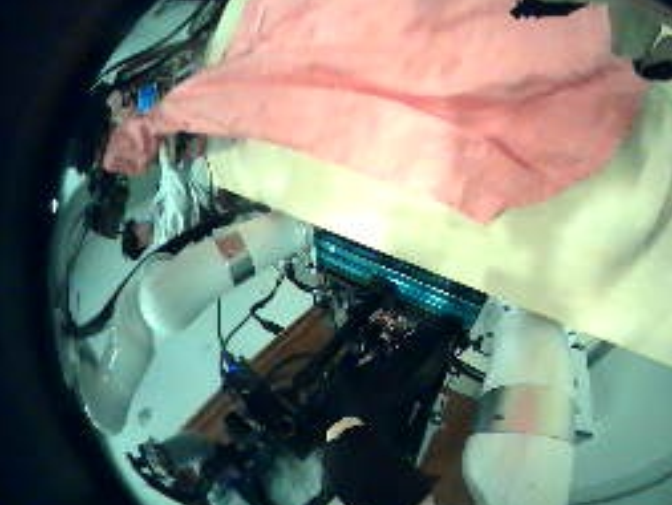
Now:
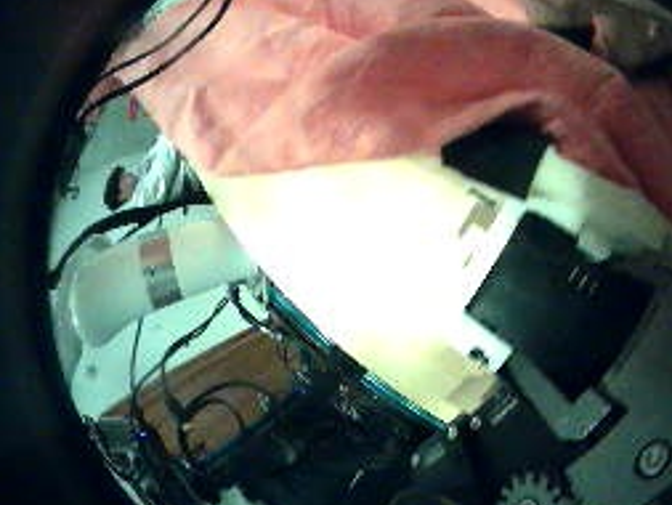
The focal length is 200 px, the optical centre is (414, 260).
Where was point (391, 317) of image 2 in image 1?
[403, 214]
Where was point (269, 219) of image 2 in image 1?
[324, 191]
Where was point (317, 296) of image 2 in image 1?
[363, 222]
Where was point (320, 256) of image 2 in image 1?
[362, 198]
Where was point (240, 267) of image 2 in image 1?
[292, 243]
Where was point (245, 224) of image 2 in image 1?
[303, 202]
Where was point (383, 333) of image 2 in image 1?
[401, 225]
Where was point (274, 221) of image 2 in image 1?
[329, 191]
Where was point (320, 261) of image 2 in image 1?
[362, 201]
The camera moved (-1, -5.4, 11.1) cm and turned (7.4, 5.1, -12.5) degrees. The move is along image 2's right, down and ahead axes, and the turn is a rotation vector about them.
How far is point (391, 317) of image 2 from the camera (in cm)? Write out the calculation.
Same point in image 1: (403, 214)
Lens distortion: small
With the camera's turn undone = (403, 214) rotated by (-7.4, -5.1, 12.5) degrees = (393, 237)
Disparity in y = 237 - 317 = -80 px
Pixels from centre = 237 - 260 = -23 px
Depth = (focal length × move down - pixels from centre × move ahead) / disparity = (200 × (-5.4) - (-23) × 11.1) / (-80) = (-1080 - (-255.3)) / (-80) = -824.7 / (-80) = 10.3 cm
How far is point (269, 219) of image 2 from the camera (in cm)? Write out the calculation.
Same point in image 1: (324, 191)
Lens distortion: too large to triangulate
Depth by eye ≈ 12.7 cm
